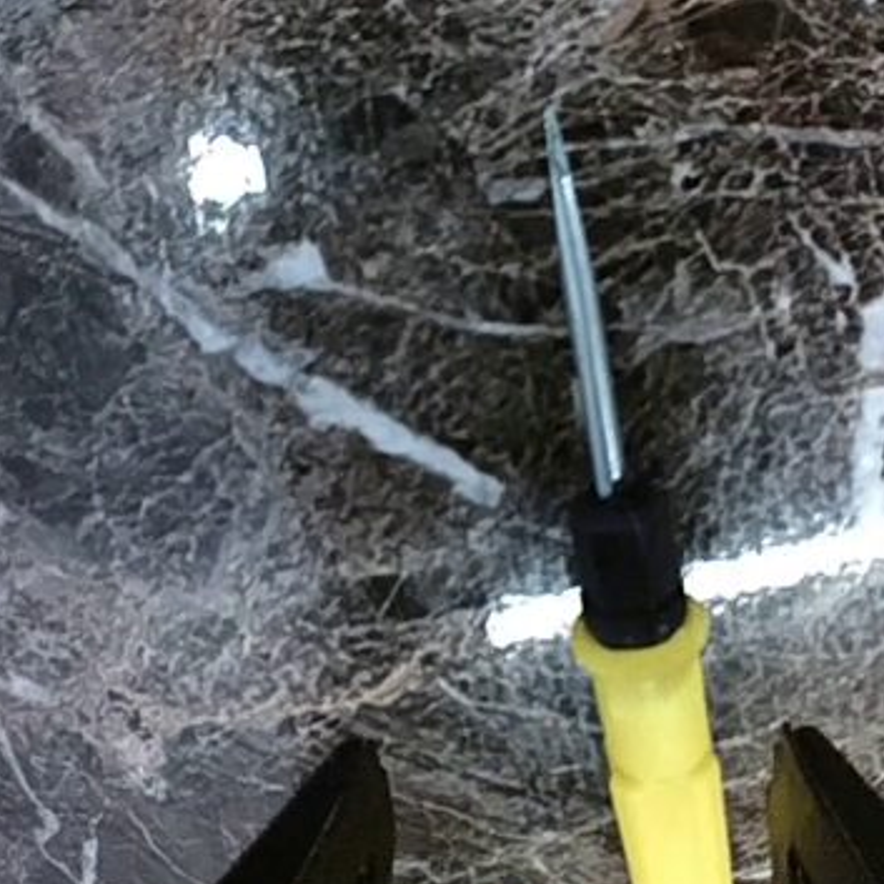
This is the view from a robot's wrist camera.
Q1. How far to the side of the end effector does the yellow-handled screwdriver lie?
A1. right by 0.008 meters

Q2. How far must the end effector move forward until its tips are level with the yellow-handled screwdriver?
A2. 0.017 meters

